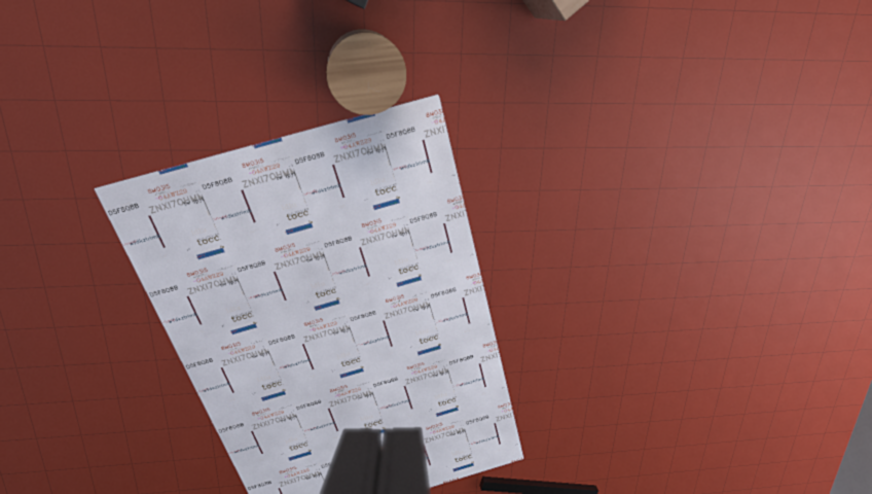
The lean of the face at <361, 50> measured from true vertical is 90 deg.
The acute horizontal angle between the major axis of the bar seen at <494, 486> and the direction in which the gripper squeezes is 15 deg.
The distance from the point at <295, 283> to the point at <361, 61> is 15.6cm.
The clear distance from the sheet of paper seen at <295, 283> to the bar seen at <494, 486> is 0.5cm.
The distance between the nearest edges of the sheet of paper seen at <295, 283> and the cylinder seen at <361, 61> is 0.6cm.
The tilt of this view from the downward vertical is 24 deg.
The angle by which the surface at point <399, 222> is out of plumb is 90 deg.
